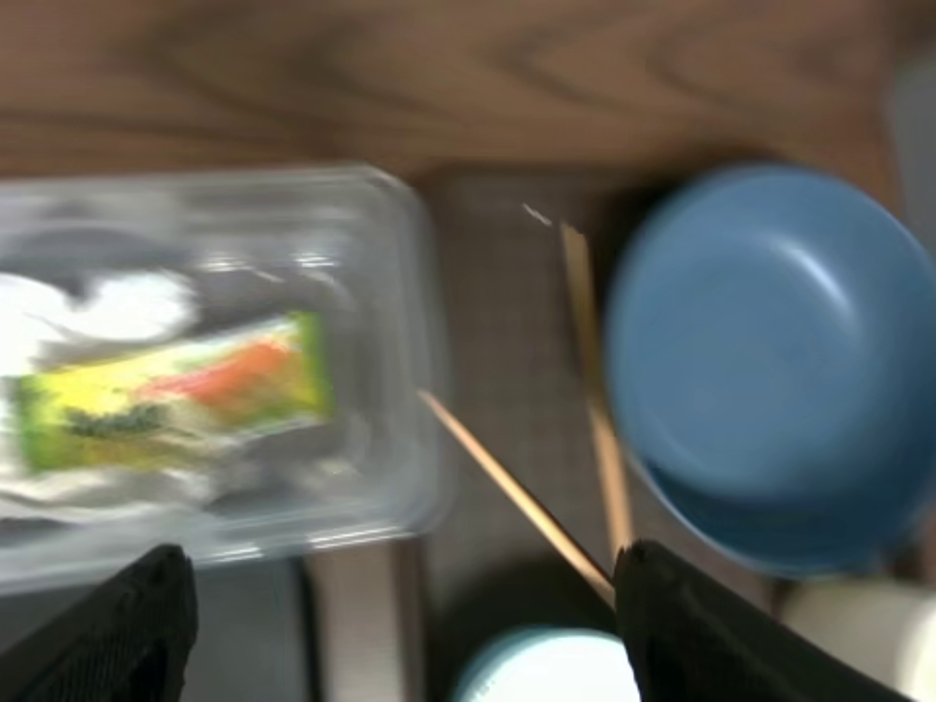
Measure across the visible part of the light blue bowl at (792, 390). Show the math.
True size ≈ 20.3 cm
Opposite edges: (683, 192), (894, 545)
Size in pixels = sqrt((894 - 683)^2 + (545 - 192)^2) = 411 px
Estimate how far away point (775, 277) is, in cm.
36.3
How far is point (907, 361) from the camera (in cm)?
34.4
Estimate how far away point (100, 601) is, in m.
0.073
